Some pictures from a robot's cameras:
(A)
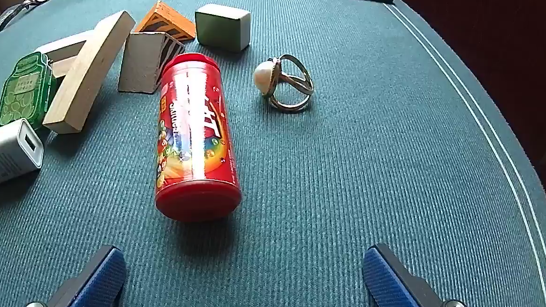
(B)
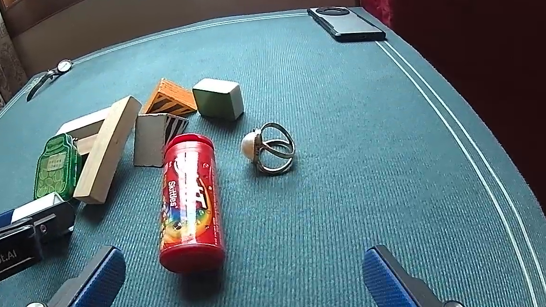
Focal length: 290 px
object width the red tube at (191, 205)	3.2 centimetres
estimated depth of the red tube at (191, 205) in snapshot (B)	15.2 centimetres
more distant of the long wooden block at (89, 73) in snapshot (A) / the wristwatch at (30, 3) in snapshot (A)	the wristwatch
